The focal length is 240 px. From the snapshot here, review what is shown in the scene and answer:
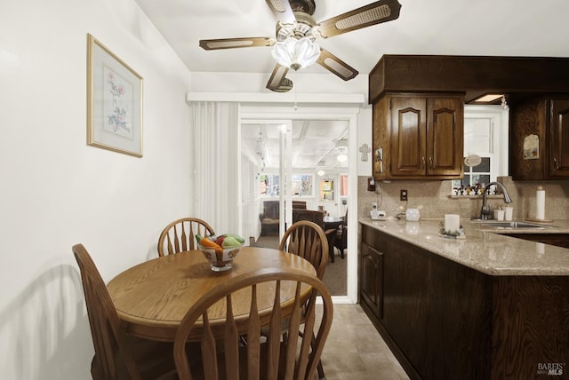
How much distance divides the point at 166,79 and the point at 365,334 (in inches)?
108

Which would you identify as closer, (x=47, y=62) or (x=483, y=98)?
(x=47, y=62)

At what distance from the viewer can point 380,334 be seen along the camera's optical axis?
201 cm

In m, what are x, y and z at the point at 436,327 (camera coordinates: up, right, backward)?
(-0.74, 0.81, -1.29)

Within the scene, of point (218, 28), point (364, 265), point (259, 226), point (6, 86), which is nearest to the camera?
point (6, 86)

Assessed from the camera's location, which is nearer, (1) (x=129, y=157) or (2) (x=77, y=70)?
(2) (x=77, y=70)

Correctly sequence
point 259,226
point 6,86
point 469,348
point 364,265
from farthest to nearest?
point 259,226 > point 364,265 > point 469,348 > point 6,86

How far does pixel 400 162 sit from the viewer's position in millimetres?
2299

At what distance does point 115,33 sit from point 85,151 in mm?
777

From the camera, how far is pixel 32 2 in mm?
948

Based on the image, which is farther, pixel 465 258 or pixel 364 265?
pixel 364 265

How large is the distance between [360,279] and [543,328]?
5.49 feet

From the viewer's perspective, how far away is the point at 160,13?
1.71m

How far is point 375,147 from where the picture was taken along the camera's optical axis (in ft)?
8.39

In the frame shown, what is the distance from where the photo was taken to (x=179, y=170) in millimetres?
2295

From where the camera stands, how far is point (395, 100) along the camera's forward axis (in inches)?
89.5

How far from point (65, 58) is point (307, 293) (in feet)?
4.94

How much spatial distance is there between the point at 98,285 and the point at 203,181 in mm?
1739

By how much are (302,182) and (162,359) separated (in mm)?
7889

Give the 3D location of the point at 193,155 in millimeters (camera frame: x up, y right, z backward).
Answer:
(363, -966, -2557)

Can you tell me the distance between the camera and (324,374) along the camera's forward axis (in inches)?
63.4

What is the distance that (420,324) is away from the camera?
1446 mm

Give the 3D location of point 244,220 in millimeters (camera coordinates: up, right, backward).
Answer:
(-420, -542, -3303)
